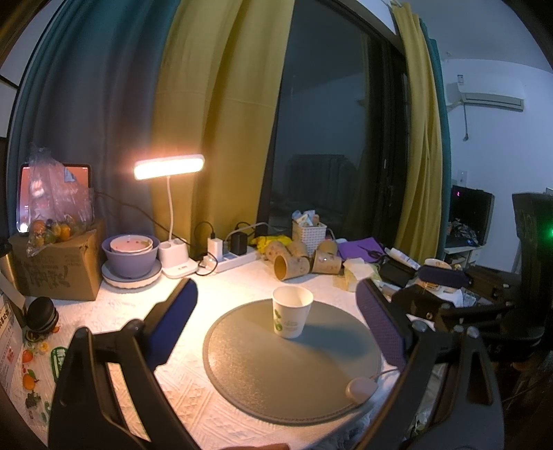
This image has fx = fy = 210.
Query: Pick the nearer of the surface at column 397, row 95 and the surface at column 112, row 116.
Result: the surface at column 112, row 116
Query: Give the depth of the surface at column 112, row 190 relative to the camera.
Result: 0.466 m
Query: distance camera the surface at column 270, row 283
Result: 0.555 m
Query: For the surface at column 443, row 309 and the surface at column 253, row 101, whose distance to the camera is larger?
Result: the surface at column 253, row 101
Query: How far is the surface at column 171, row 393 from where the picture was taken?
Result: 0.192 m
